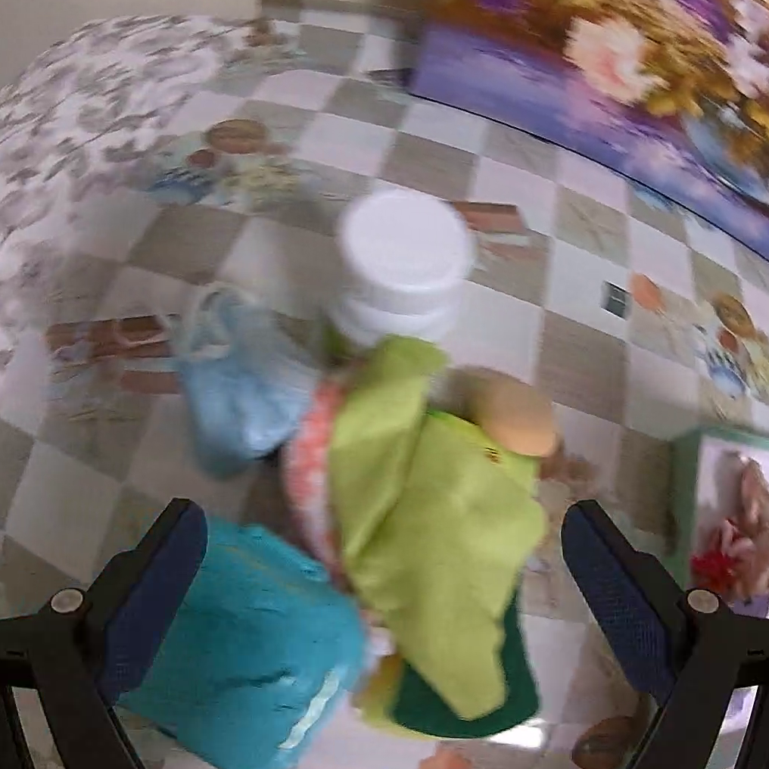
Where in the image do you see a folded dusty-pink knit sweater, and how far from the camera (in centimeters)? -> No folded dusty-pink knit sweater in this image
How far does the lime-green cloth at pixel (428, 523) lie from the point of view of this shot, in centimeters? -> 18.0 cm
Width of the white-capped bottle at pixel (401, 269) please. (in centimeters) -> 4.6 cm
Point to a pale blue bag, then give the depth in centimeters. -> (239, 402), 20.7 cm
